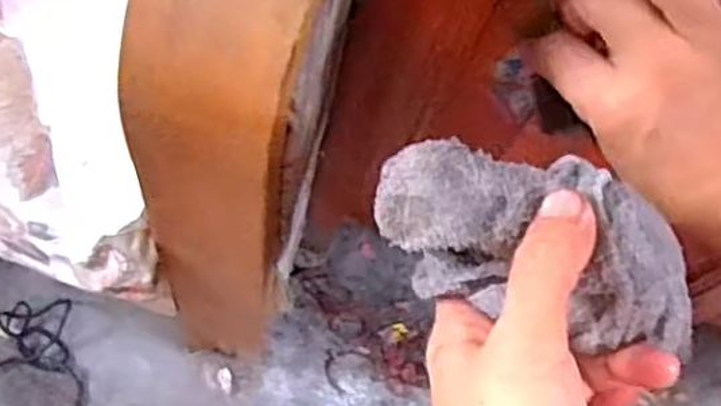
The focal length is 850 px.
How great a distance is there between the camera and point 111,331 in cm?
81.9

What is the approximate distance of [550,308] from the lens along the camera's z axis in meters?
0.284

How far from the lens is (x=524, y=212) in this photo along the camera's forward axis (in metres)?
0.313

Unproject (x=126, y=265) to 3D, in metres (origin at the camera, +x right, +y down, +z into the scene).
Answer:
(-0.166, 0.043, 0.586)

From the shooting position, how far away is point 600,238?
0.306 meters

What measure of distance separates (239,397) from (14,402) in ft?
0.735

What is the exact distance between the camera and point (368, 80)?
1.885 ft

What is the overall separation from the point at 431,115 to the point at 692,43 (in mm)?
208

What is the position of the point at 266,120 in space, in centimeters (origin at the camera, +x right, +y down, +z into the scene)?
(-4.2, -3.5, 37.3)

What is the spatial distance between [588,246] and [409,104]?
11.45 inches

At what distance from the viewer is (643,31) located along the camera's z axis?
0.393 meters

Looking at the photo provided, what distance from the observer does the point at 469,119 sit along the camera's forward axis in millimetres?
564

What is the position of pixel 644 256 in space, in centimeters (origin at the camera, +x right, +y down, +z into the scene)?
(9.4, 1.9, 31.0)

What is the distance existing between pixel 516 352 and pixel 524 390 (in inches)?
0.48

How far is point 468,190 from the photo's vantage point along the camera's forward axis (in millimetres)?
314

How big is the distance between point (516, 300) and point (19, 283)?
0.663 metres

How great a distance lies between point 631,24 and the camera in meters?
0.394

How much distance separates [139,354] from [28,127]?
322mm
